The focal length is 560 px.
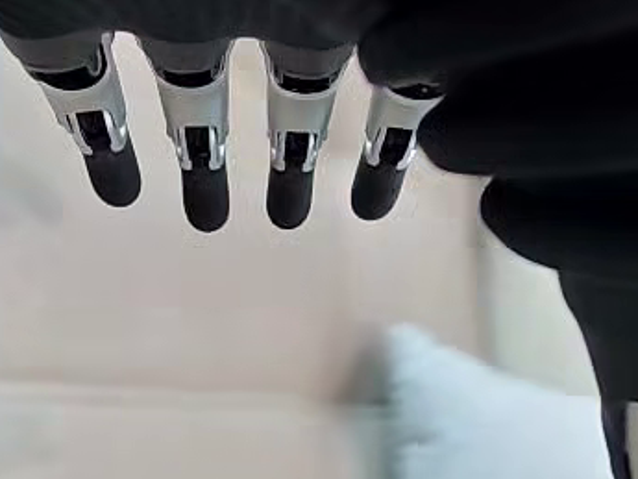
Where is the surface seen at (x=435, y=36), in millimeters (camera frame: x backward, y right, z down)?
(-61, 12, -21)

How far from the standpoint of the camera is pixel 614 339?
7.4 cm

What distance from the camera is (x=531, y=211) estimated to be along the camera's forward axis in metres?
0.070

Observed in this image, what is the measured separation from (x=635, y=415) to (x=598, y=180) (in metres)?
0.040

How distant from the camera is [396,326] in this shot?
521mm

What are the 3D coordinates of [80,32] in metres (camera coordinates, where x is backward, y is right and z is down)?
(-0.090, -0.037, -0.032)

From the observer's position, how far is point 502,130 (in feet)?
0.209

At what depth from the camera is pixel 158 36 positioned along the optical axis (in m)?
0.087

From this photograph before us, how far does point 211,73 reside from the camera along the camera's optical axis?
0.449ft

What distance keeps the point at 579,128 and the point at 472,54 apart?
1.3 centimetres

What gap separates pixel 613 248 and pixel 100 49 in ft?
0.297

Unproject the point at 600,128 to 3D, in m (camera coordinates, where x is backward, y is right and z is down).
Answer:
(-0.056, 0.027, -0.011)

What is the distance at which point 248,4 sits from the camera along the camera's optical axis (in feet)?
0.257

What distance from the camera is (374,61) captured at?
70mm

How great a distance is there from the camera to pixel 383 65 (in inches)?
2.73
